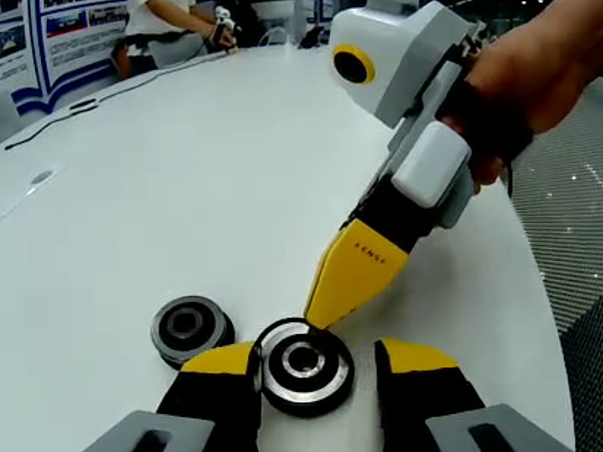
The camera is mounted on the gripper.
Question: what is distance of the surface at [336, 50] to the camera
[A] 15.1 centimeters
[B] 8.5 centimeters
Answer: [A] 15.1 centimeters

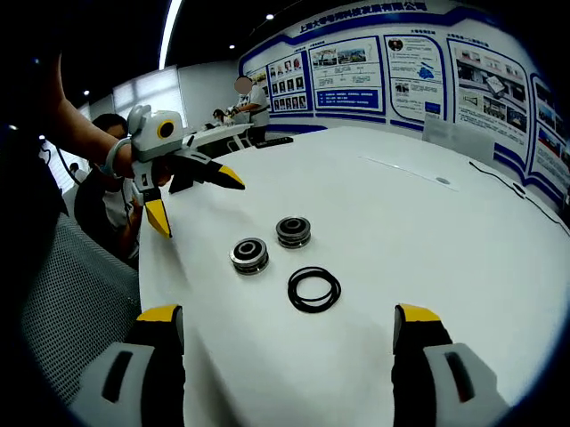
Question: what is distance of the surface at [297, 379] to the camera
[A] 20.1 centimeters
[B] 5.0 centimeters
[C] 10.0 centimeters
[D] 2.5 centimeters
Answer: [C] 10.0 centimeters

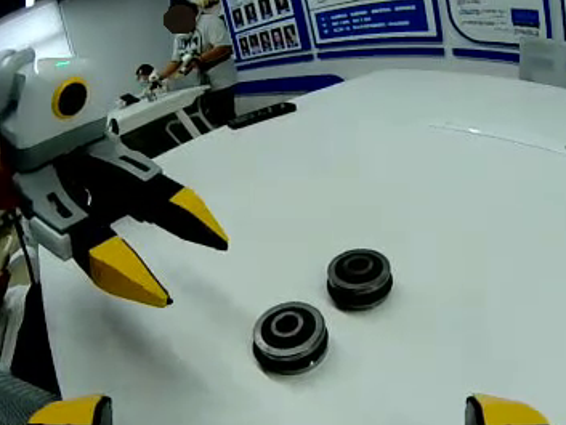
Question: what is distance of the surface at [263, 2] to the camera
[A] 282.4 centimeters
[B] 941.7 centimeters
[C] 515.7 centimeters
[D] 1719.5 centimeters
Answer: [A] 282.4 centimeters

